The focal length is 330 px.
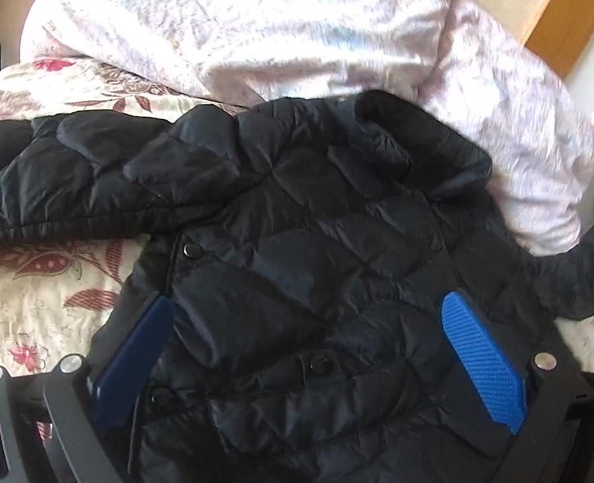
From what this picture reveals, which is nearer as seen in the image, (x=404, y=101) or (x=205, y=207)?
(x=205, y=207)

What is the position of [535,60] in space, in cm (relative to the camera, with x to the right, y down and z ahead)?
(44.5, -32.3, 40.8)

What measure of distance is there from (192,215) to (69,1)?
0.40 metres

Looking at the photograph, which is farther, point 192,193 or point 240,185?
point 240,185

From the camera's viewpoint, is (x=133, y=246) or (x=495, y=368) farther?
(x=133, y=246)

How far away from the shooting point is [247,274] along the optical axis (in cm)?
21.1

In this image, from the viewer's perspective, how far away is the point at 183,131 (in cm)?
27.5

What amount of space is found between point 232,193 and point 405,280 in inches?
6.34

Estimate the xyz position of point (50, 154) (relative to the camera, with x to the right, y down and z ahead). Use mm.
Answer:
(-184, -57, 183)

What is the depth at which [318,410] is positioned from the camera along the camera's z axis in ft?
0.51

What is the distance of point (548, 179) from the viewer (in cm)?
47.6

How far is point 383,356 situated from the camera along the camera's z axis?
19.7 cm

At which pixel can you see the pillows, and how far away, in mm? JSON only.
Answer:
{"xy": [259, 8], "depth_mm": 337}

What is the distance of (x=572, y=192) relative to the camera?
501 mm

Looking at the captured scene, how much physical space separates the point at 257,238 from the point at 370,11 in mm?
347

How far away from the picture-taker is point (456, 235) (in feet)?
1.20

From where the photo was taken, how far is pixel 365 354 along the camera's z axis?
0.19 m

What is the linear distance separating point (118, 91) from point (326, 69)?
0.864 ft
